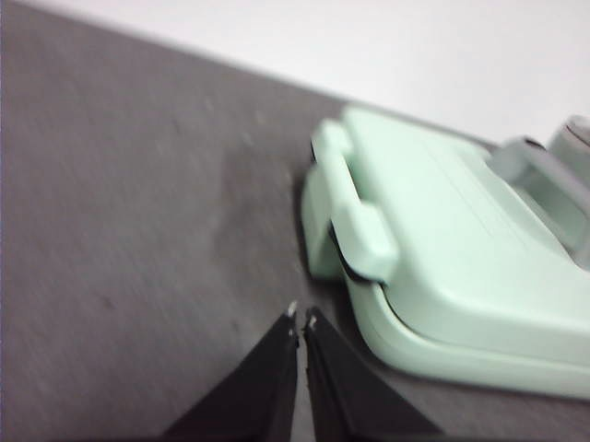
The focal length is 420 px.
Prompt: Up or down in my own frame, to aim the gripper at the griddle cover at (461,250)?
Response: Down

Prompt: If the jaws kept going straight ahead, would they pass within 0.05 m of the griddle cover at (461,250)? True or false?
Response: False

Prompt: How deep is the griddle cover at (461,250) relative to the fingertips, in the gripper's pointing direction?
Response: 11.9 cm

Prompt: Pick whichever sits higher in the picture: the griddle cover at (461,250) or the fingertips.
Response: The griddle cover at (461,250)

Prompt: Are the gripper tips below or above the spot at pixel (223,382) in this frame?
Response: Above

